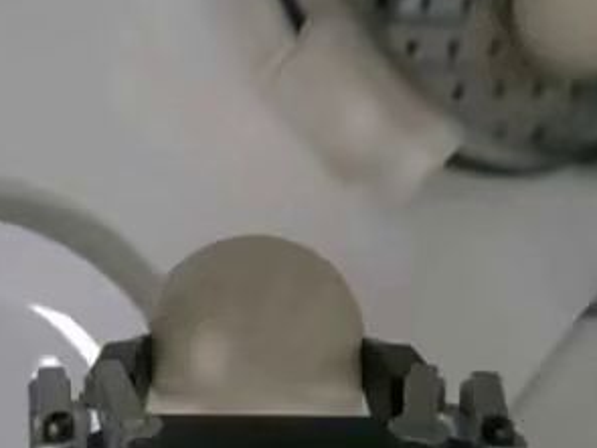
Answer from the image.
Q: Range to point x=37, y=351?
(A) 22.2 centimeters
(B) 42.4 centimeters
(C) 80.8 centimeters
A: B
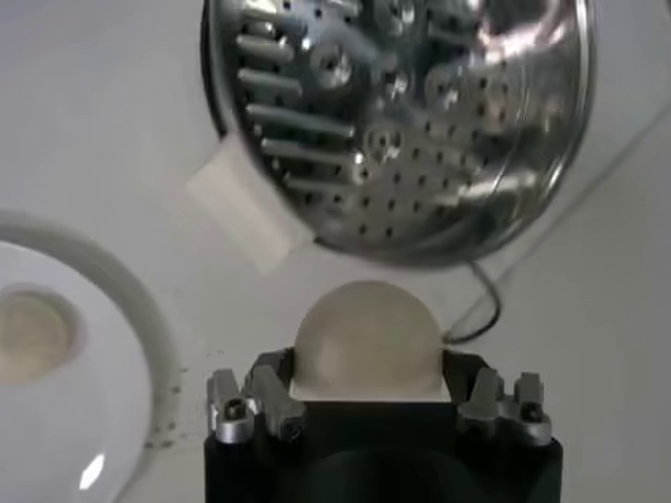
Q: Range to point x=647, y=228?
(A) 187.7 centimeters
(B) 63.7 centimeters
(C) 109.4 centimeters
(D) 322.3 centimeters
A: B
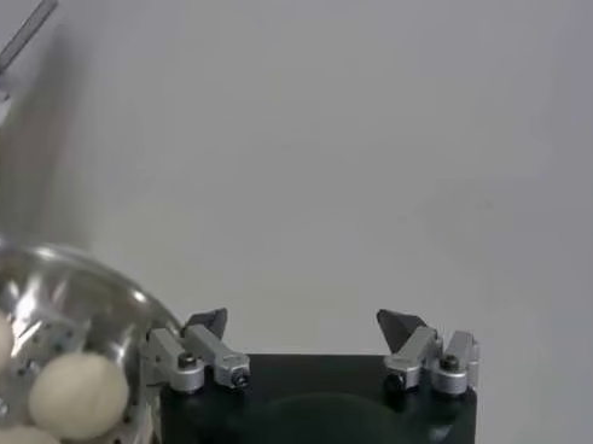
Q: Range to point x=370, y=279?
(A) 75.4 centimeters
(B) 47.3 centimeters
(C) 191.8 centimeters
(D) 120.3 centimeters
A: B
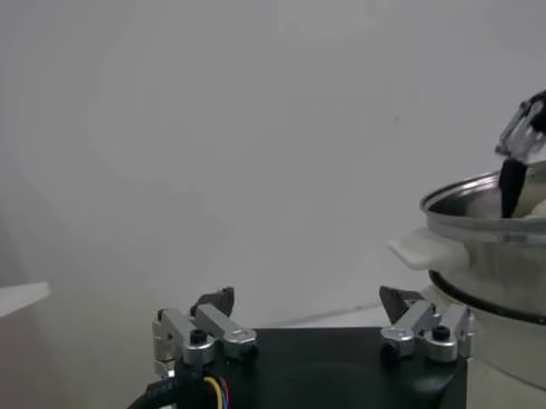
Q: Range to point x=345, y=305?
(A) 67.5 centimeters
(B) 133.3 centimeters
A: A
